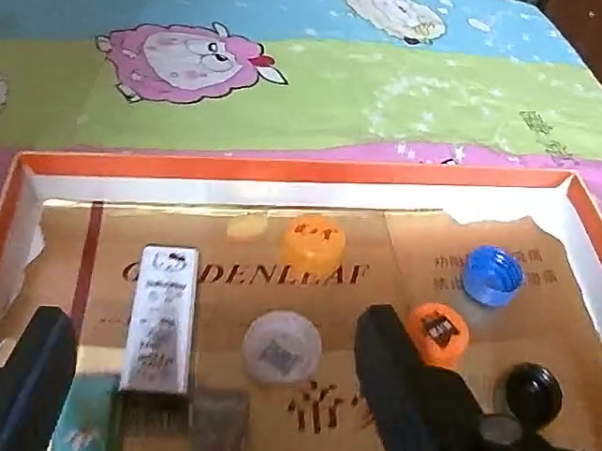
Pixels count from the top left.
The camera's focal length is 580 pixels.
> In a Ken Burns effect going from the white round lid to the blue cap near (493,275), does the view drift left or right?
Right
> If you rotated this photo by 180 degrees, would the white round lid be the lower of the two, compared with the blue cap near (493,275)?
No
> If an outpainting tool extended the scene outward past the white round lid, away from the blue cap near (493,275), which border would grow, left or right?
Left
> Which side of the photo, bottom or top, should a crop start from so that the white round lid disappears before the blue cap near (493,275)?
Bottom
